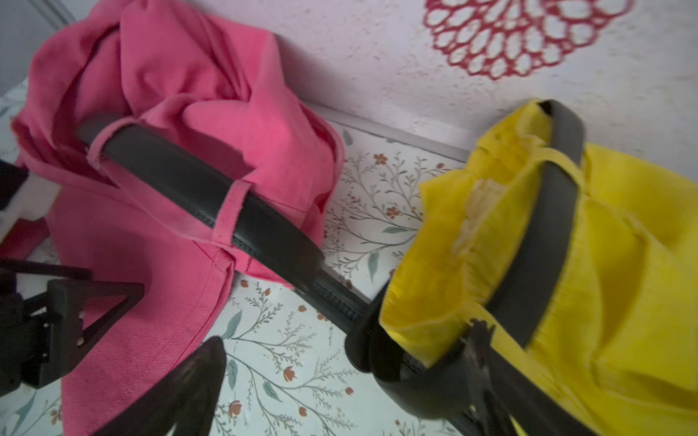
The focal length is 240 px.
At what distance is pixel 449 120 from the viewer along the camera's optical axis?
0.346 metres

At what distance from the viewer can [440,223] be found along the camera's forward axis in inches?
10.23

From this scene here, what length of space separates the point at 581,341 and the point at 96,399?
39.3 centimetres

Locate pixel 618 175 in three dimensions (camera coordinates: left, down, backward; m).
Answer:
(-0.266, -0.034, -0.238)

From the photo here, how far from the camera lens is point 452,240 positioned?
0.255m

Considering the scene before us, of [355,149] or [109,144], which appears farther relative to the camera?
[355,149]

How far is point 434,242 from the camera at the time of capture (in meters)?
0.255

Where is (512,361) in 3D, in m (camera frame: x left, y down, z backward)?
(-0.091, 0.076, -0.134)

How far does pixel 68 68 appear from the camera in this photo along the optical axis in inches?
10.44

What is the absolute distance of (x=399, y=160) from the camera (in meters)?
0.333

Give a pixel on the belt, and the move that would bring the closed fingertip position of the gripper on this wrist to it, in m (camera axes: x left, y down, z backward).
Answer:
[264, 227], offset (0.058, -0.042, -0.076)

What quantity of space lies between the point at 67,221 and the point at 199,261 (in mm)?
134

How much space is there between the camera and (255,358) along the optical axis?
0.786ft

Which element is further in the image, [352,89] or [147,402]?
[352,89]

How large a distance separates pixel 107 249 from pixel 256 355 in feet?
0.631

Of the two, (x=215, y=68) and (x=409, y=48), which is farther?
(x=215, y=68)

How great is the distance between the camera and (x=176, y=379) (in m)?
0.070

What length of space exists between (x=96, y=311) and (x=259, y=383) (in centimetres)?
15.8
